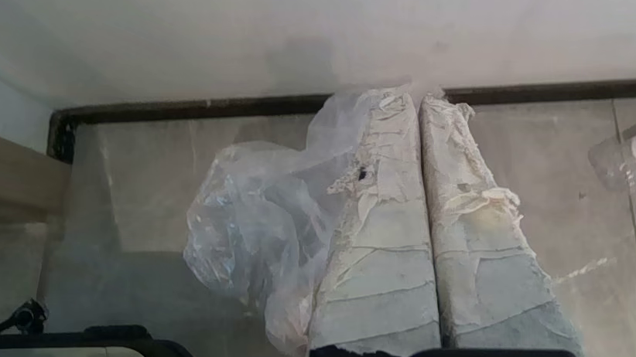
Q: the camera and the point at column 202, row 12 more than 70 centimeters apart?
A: No
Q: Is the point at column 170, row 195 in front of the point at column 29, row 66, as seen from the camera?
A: No
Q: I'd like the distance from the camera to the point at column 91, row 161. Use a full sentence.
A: Seen from the camera, the point at column 91, row 161 lies at a depth of 78.0 centimeters.
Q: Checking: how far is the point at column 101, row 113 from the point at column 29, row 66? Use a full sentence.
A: Measured point to point, the point at column 101, row 113 and the point at column 29, row 66 are 14.8 centimeters apart.
